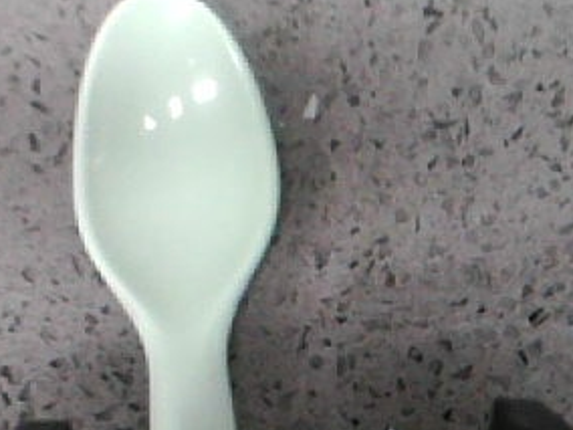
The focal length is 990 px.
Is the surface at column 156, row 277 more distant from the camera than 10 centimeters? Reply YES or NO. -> YES
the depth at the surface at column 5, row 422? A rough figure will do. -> The camera is separated from the surface at column 5, row 422 by 16 centimeters.
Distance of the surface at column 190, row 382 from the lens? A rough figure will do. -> The distance from the camera to the surface at column 190, row 382 is 15 centimeters.
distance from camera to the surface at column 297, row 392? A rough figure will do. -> The surface at column 297, row 392 appears at a camera distance of 16 centimeters.
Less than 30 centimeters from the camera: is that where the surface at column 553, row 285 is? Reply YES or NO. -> YES
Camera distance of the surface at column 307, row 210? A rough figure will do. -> The range from the camera to the surface at column 307, row 210 is 16 centimeters.
